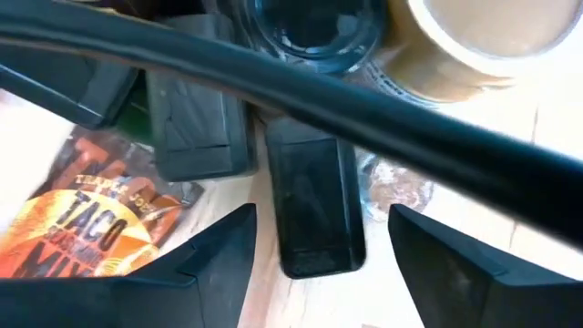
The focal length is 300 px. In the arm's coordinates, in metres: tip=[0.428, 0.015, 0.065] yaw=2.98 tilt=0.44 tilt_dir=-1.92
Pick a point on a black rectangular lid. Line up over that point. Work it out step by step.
Black rectangular lid: at (313, 205)
Where the gripper would land: (325, 215)
Error right in the image ≈ -0.006 m
Error up in the image ≈ 0.004 m
Image right, in the arm's axes = (cos(yaw), sin(yaw)) = (cos(2.98), sin(2.98)) = (-0.987, 0.161)
Image up, in the arm's axes = (-sin(yaw), cos(yaw)) = (-0.161, -0.987)
Move = error right × image right + error up × image up = -0.006 × (-0.987, 0.161) + 0.004 × (-0.161, -0.987) = (0.005, -0.005) m
Goal = tip + move = (0.428, 0.015) + (0.005, -0.005) = (0.433, 0.010) m
Distance to move = √(0.005² + (-0.005)²) = 0.007 m
Lined up before the move (within 0.02 m)? 0.007 < 0.02, so yes
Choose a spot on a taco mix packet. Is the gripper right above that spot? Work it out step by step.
Taco mix packet: at (86, 219)
Where the gripper would land: (325, 215)
Error right in the image ≈ -0.122 m
Error up in the image ≈ -0.008 m
Image right, in the arm's axes = (cos(yaw), sin(yaw)) = (cos(2.98), sin(2.98)) = (-0.987, 0.161)
Image up, in the arm's axes = (-sin(yaw), cos(yaw)) = (-0.161, -0.987)
Move = error right × image right + error up × image up = -0.122 × (-0.987, 0.161) + (-0.008) × (-0.161, -0.987) = (0.122, -0.012) m
Goal = tip + move = (0.428, 0.015) + (0.122, -0.012) = (0.550, 0.003) m
Distance to move = √(0.122² + (-0.012)²) = 0.123 m
Lined up (within 0.02 m)? 0.123 ≥ 0.02, so no
